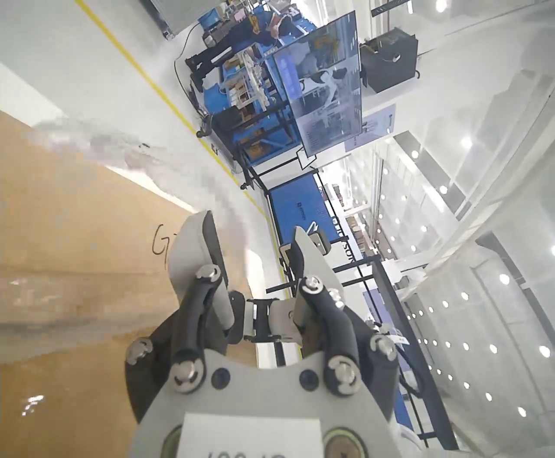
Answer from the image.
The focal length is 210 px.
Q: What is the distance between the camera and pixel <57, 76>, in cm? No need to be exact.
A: ~91 cm.
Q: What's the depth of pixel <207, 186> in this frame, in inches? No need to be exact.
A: ~80 in.
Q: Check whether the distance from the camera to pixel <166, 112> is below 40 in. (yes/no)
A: No.
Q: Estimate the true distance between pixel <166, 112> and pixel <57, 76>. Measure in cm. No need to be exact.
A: ~93 cm.
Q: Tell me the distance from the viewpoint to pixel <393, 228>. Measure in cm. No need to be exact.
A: ~672 cm.
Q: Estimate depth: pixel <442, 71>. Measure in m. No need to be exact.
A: ~2.55 m.
